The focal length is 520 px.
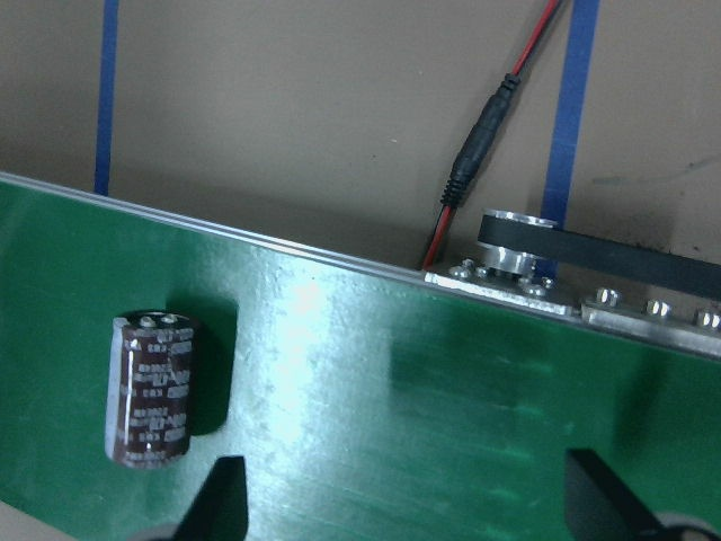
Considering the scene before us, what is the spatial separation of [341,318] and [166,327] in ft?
0.209

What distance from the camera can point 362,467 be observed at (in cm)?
18.7

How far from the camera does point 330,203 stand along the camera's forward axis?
256 millimetres

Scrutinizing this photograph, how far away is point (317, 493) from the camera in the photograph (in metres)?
0.194

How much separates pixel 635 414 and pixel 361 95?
17.6cm

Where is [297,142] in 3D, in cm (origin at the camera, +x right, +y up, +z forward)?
(-3.4, 6.2, 25.9)

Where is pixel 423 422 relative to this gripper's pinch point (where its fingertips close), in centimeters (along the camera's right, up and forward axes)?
(0.8, 0.7, 1.8)

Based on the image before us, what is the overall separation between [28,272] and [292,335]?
132mm

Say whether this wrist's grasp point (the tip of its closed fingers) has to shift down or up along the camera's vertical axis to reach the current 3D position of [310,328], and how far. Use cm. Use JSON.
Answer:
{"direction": "up", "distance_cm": 3.8}

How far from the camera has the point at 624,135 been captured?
0.213 m

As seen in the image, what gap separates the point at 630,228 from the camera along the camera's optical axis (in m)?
0.215

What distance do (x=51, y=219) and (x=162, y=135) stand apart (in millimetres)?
82

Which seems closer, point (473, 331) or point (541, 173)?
point (473, 331)

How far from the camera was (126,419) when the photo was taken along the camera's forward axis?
0.610ft

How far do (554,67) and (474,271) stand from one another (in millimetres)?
101

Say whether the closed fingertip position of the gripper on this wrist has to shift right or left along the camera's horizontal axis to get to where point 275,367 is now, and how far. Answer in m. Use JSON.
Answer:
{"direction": "left", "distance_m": 0.045}

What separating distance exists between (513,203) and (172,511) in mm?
195

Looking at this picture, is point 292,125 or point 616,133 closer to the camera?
point 616,133

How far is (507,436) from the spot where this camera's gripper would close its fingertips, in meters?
0.036

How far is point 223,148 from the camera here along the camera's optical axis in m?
0.272

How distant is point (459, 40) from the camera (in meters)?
0.230

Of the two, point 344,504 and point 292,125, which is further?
point 292,125

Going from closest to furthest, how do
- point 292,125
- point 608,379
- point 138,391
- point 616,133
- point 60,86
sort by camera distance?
point 608,379, point 138,391, point 616,133, point 292,125, point 60,86

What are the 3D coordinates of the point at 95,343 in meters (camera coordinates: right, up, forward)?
(-0.117, -0.033, 0.223)

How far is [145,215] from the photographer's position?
0.208m

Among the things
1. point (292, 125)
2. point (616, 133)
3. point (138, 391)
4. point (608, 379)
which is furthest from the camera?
point (292, 125)

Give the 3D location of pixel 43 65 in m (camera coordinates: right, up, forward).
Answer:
(-0.191, 0.119, 0.305)
